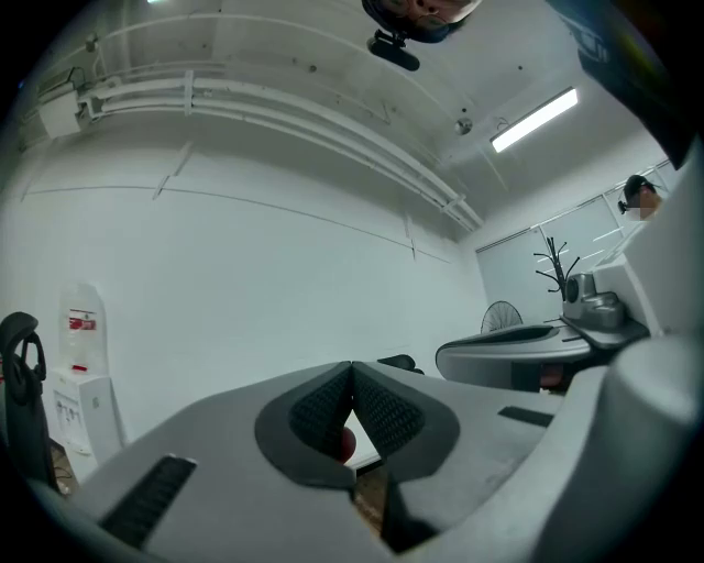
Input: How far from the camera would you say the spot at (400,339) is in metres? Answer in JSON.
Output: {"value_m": 1.45}
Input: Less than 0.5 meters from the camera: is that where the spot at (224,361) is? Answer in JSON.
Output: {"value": false}
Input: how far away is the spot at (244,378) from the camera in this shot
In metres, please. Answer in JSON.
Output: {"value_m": 0.80}
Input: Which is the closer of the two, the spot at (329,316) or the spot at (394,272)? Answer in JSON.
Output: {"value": "spot at (329,316)"}
